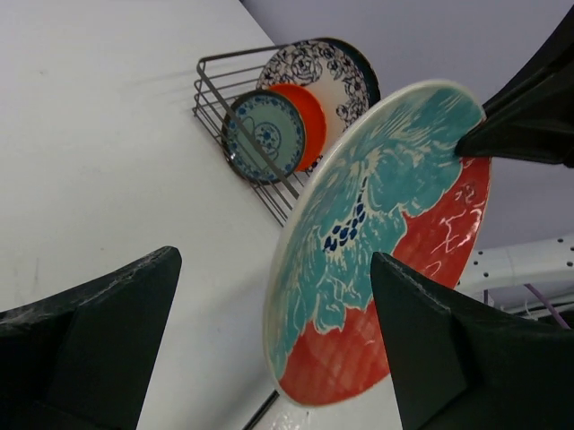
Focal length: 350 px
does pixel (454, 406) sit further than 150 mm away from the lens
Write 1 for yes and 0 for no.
0
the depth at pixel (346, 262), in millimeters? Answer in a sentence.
The range from the camera to pixel (346, 262) is 218 mm.
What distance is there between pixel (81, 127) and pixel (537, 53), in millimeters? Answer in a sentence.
The distance separating pixel (81, 127) and pixel (537, 53) is roughly 520 mm.
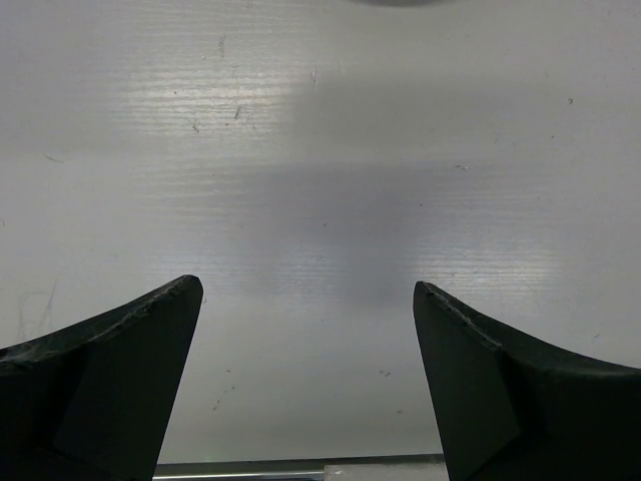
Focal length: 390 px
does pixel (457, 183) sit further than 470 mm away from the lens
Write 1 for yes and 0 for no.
0
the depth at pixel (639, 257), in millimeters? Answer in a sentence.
The range from the camera to pixel (639, 257) is 276 mm.
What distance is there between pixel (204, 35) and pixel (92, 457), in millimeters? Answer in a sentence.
The distance separating pixel (204, 35) and pixel (92, 457) is roughly 214 mm.
